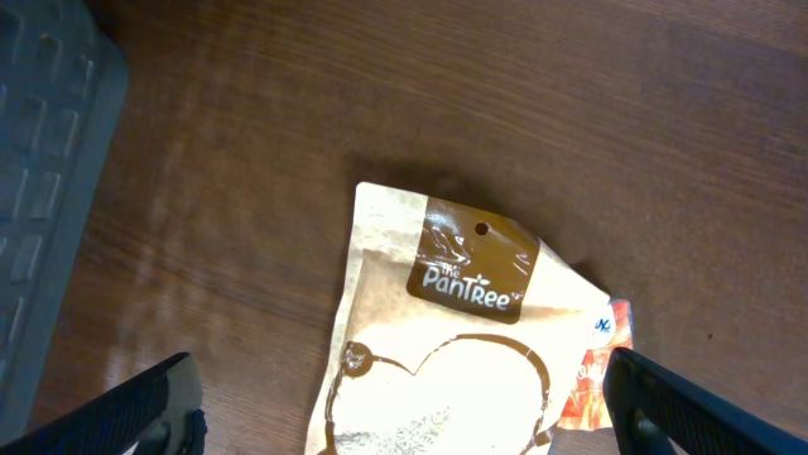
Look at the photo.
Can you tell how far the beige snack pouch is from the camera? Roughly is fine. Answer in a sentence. The beige snack pouch lies at roughly 246 millimeters from the camera.
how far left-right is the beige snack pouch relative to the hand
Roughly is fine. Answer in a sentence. The left-right offset of the beige snack pouch with respect to the end effector is 34 millimeters to the right.
